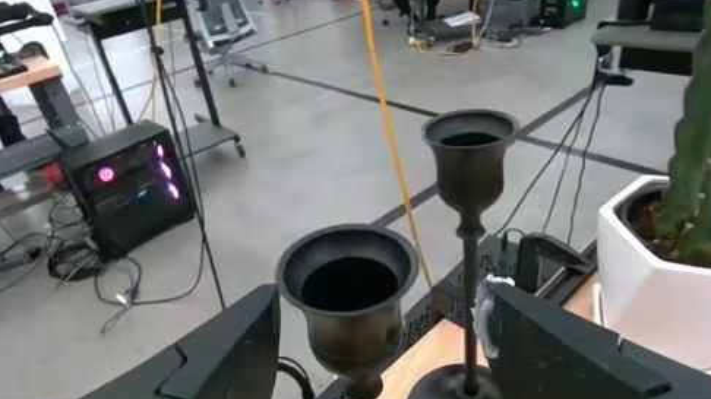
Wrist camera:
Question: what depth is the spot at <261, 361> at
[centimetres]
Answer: Around 9 centimeters

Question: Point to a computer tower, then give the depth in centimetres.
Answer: <130, 180>, 217 centimeters

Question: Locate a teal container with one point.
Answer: Not in frame

